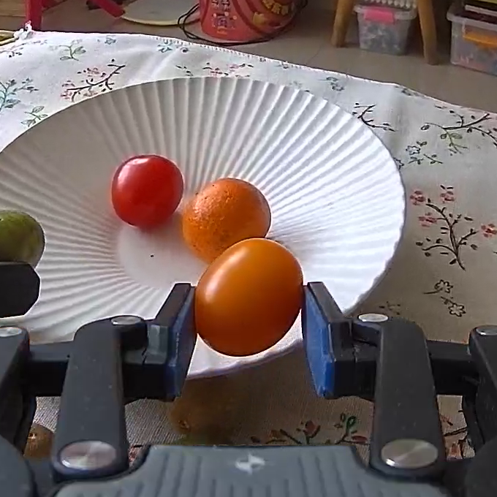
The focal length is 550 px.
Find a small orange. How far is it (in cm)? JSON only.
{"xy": [229, 212], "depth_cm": 23.4}
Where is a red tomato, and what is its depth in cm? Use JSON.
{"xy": [148, 182], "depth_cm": 26.8}
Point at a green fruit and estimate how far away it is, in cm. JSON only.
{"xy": [6, 234], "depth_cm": 17.3}
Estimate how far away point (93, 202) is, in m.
0.28
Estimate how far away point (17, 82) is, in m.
0.41
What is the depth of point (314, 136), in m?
0.29
